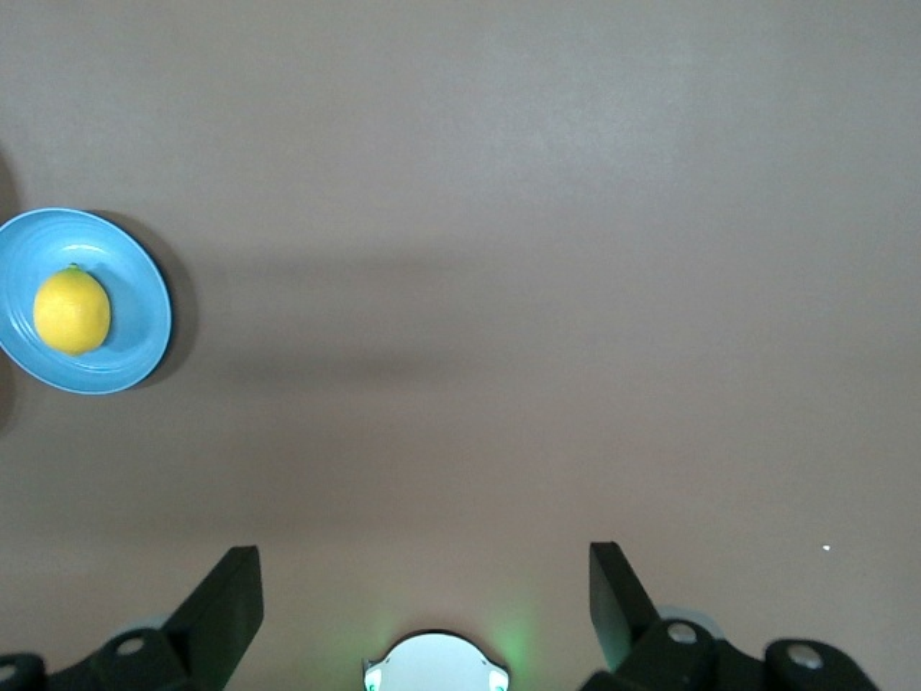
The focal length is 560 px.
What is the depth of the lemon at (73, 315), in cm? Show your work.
Physical span ≈ 7.8 cm
Edges: (52, 276), (91, 348)
Apparent span = √((91 − 52)² + (348 − 276)²) = 82 px
Depth = focal length × physical span / apparent span = 560 × 7.8 / 82 = 53.3 cm
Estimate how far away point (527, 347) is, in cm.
60.5
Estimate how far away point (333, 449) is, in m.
0.647
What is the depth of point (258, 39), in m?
0.524
